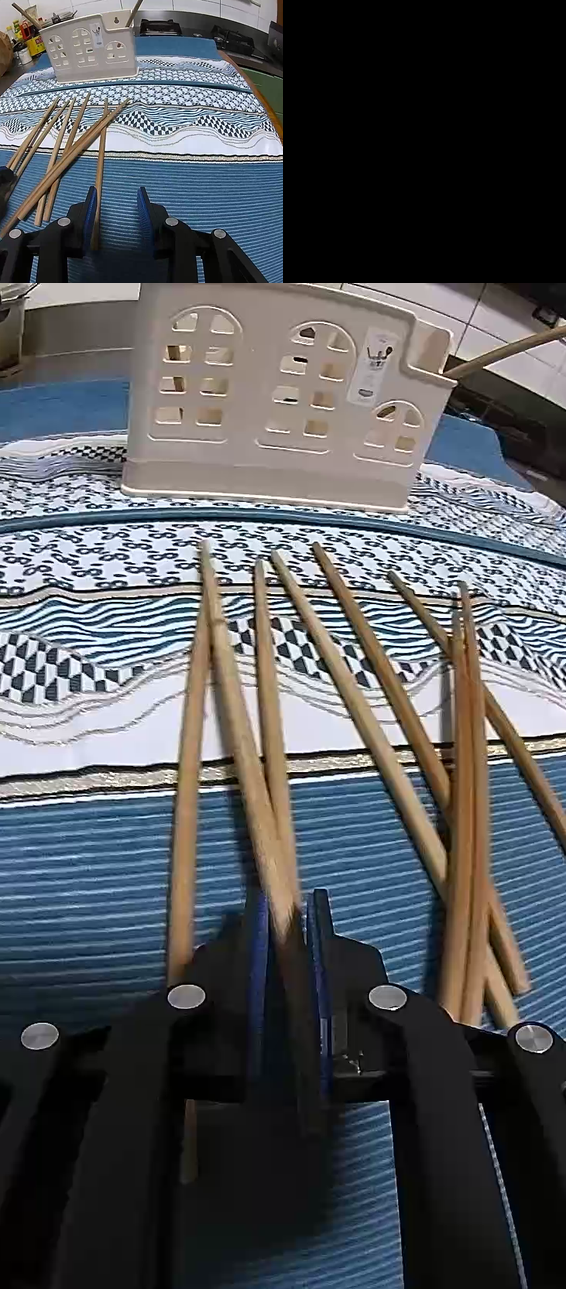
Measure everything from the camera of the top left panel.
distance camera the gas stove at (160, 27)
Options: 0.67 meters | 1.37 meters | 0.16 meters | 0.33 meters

0.67 meters

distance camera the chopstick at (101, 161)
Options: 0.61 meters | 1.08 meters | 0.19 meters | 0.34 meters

0.19 meters

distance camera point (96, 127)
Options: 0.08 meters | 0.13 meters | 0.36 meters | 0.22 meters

0.22 meters

